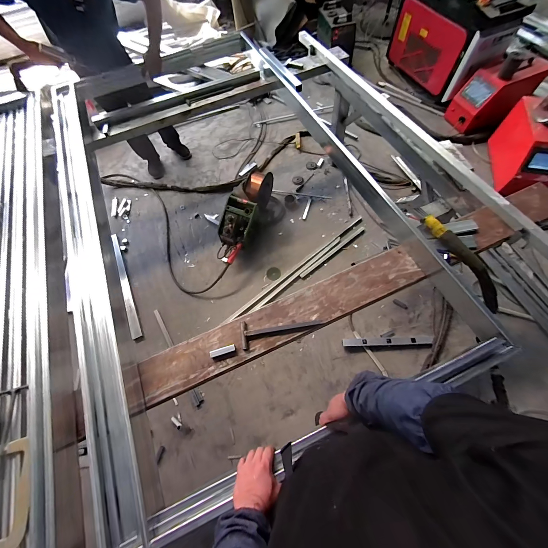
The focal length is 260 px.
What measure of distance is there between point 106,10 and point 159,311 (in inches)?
64.63

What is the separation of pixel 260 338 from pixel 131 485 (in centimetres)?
49.4

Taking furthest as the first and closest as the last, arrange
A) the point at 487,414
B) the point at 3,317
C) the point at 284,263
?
the point at 284,263
the point at 3,317
the point at 487,414

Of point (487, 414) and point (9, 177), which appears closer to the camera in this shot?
point (487, 414)

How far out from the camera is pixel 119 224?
1.915m

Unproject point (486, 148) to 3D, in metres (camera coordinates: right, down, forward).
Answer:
(1.649, -0.972, 2.042)

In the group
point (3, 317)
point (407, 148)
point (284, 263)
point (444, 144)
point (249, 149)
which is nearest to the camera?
point (3, 317)

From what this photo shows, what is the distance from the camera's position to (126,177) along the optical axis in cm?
210.2

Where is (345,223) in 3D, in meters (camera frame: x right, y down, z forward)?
(0.479, -0.342, 1.772)

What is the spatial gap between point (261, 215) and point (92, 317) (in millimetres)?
1080

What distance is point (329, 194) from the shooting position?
1.912 meters

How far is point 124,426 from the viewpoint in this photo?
0.707 metres

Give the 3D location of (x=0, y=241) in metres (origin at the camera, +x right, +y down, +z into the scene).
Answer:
(-1.113, -0.134, 1.068)

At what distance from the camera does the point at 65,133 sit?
1.287 meters

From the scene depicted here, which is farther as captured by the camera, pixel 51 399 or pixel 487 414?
pixel 51 399

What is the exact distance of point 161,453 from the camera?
128.0 cm

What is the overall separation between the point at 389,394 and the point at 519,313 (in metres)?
1.478

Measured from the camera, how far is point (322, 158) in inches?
82.16

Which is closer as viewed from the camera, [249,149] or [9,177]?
[9,177]

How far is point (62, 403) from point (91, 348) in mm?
172

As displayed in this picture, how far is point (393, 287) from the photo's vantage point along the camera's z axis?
3.003 ft

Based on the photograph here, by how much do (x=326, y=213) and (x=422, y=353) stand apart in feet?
3.445

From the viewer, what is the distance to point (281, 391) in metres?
1.368
